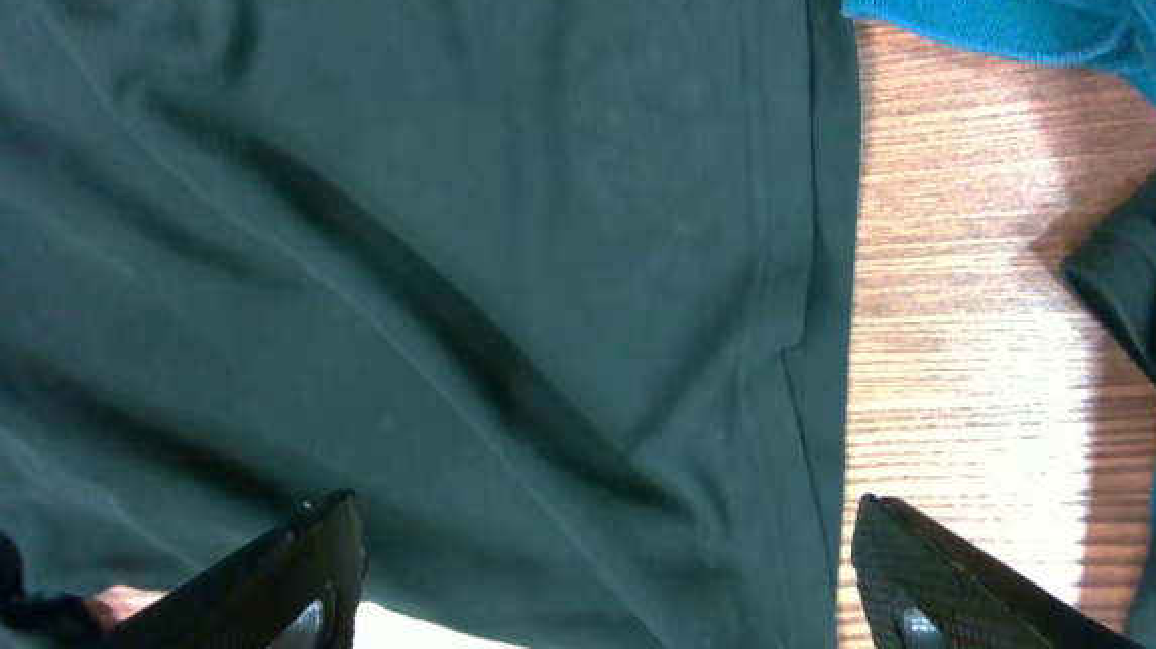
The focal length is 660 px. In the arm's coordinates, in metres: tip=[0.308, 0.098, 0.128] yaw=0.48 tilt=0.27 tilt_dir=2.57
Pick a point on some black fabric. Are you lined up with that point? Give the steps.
Black fabric: at (420, 172)
Going straight down, the gripper lands at: (681, 308)
Error right in the image ~ -0.095 m
Error up in the image ~ 0.047 m
Image right, in the arm's axes = (cos(yaw), sin(yaw)) = (cos(0.48), sin(0.48)) = (0.887, 0.462)
Image up, in the arm's axes = (-sin(yaw), cos(yaw)) = (-0.462, 0.887)
Move = error right * image right + error up * image up = -0.095 * (0.887, 0.462) + 0.047 * (-0.462, 0.887) = (-0.106, -0.002) m
Goal = tip + move = (0.308, 0.098) + (-0.106, -0.002) = (0.202, 0.096) m
Length of the move = sqrt((-0.106)**2 + (-0.002)**2) = 0.106 m
Lined up (within 0.02 m)? 0.106 >= 0.02, so no
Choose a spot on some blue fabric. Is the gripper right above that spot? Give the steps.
Blue fabric: at (1138, 1)
Going straight down, the gripper lands at: (681, 308)
Error right in the image ~ 0.113 m
Error up in the image ~ 0.091 m
Image right, in the arm's axes = (cos(yaw), sin(yaw)) = (cos(0.48), sin(0.48)) = (0.887, 0.462)
Image up, in the arm's axes = (-sin(yaw), cos(yaw)) = (-0.462, 0.887)
Move = error right * image right + error up * image up = 0.113 * (0.887, 0.462) + 0.091 * (-0.462, 0.887) = (0.058, 0.133) m
Goal = tip + move = (0.308, 0.098) + (0.058, 0.133) = (0.366, 0.231) m
Length of the move = sqrt(0.058**2 + 0.133**2) = 0.145 m
Lined up (within 0.02 m)? 0.145 >= 0.02, so no
